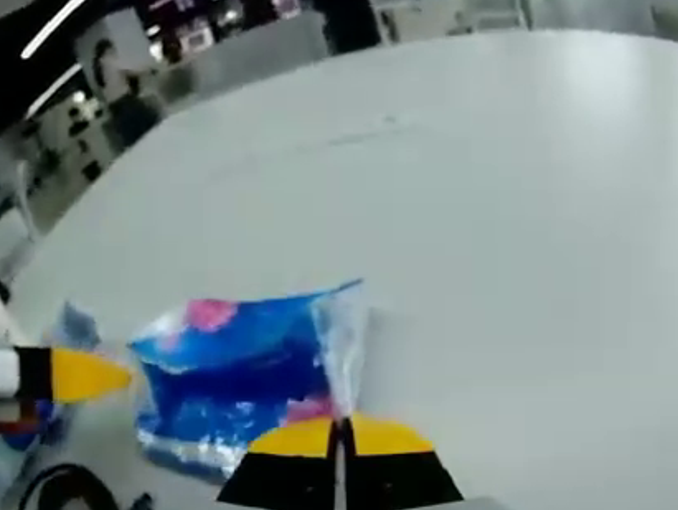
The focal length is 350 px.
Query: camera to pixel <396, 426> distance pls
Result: 93 mm
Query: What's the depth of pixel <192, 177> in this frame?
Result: 447 mm
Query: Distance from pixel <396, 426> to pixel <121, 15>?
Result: 4296 mm
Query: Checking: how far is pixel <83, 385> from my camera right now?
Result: 127 mm
